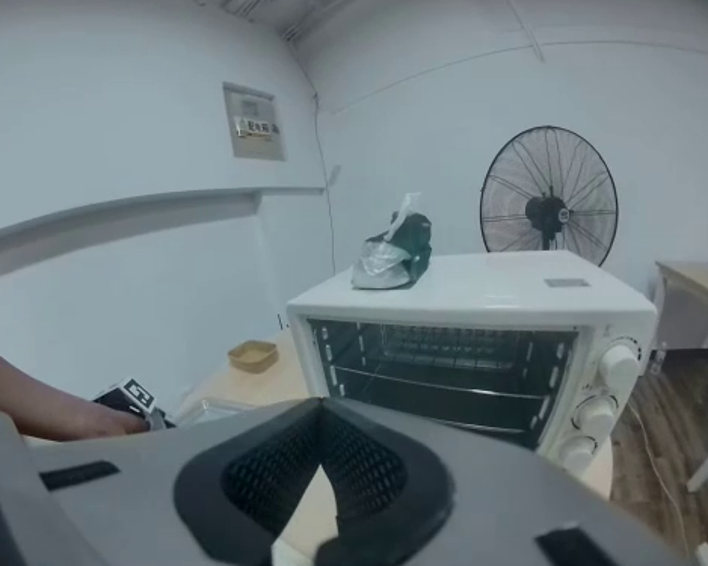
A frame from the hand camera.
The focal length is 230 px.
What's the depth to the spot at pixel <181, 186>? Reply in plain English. Approximately 92.0 centimeters.
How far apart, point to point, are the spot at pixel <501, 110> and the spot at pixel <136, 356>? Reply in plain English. About 257.2 centimeters.
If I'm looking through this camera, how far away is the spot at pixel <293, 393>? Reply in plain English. I'd say 50.4 centimeters.
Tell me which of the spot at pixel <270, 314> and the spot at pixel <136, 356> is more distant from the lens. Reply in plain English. Farther: the spot at pixel <270, 314>
